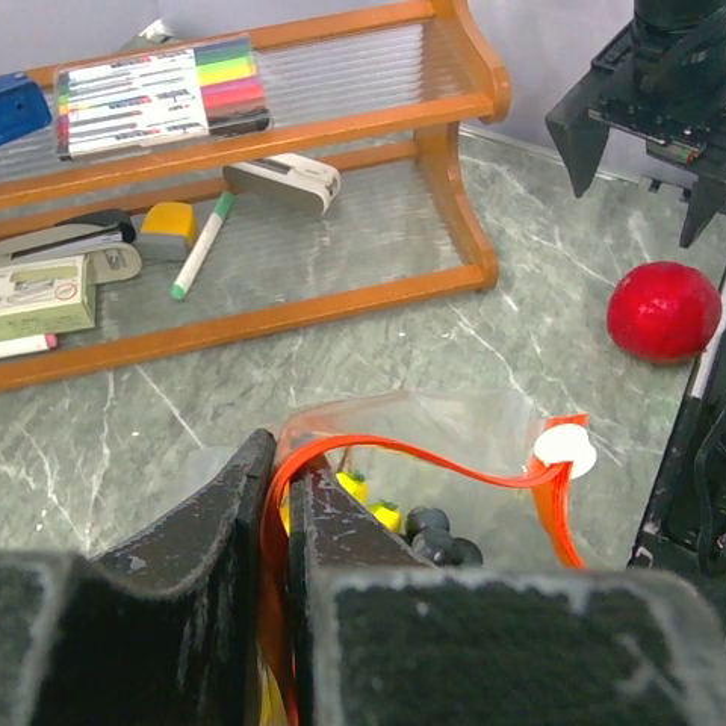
Input: How wide should I open the fingers to get around the red fruit at (666, 301)? Report lengths in centimetres. Round it.
Output: Around 8 cm across.
Input: From the camera, how far is the red fruit at (666, 301)? Report lengths in centimetres. Round it.
Output: I'd estimate 46 cm.
